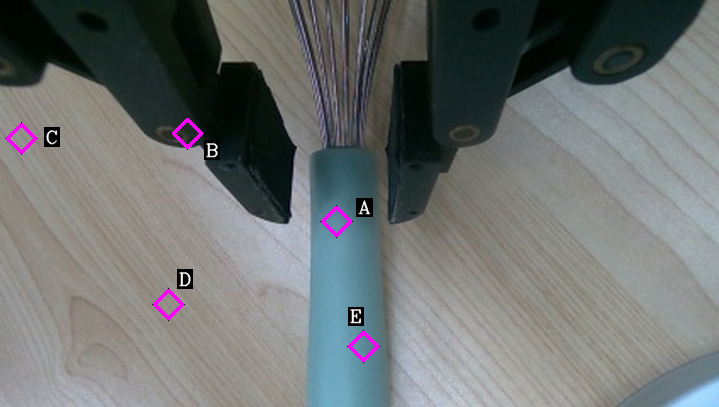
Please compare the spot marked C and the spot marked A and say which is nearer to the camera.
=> the spot marked A
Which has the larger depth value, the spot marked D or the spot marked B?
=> the spot marked D
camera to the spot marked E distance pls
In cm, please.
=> 9.0 cm
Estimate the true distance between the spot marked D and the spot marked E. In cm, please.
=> 8.4 cm
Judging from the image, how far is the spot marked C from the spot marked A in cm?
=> 15.2 cm
